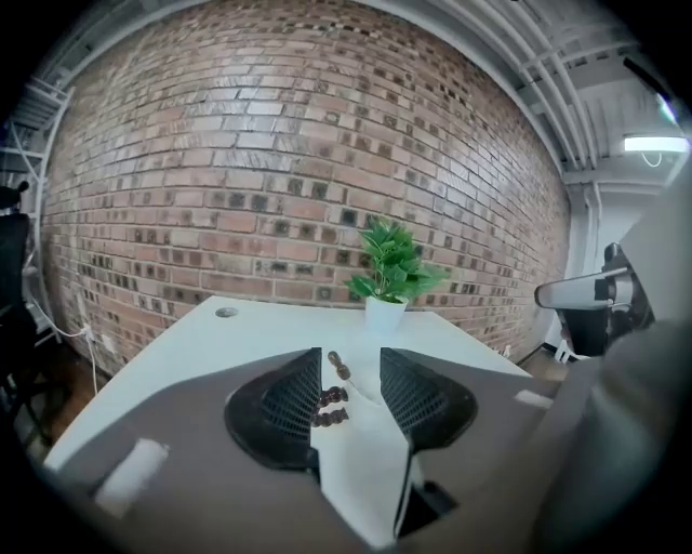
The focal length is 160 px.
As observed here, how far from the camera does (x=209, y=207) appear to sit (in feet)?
1.199

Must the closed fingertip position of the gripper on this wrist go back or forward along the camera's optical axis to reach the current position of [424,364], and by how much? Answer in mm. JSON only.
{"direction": "back", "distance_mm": 36}

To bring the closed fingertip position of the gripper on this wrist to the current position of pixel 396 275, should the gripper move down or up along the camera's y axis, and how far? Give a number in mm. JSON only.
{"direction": "up", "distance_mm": 50}

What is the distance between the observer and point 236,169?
361mm

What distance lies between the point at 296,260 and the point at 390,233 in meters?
0.271

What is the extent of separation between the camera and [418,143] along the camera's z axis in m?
0.462

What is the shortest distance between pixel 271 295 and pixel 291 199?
0.287m

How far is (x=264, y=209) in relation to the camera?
0.408 metres

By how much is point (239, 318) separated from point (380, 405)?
354 millimetres

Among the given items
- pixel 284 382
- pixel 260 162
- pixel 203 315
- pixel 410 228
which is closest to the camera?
pixel 284 382

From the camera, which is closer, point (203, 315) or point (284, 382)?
point (284, 382)

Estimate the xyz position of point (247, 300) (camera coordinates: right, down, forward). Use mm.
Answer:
(-304, 80, 447)

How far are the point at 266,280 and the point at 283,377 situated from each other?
0.436 meters

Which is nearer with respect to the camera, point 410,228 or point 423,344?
point 423,344

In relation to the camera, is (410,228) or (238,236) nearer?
(238,236)

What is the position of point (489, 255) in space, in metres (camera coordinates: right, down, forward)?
(0.698, -0.088, 0.655)

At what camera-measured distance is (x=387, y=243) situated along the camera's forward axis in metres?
0.331

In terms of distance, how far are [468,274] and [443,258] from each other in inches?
7.39

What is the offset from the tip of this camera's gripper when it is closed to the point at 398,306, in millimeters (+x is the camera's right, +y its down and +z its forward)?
(112, 25, 263)

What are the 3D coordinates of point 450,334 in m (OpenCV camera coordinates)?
(0.315, 0.188, 0.436)

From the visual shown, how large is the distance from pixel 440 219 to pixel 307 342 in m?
0.597

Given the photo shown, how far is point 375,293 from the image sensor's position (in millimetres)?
386

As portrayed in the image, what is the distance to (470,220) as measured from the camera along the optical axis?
583 millimetres

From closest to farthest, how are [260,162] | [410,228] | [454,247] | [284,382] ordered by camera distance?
1. [284,382]
2. [260,162]
3. [410,228]
4. [454,247]

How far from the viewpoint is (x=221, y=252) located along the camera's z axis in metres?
0.403

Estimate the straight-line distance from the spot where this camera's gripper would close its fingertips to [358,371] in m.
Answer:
0.197

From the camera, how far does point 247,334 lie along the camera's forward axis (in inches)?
11.83
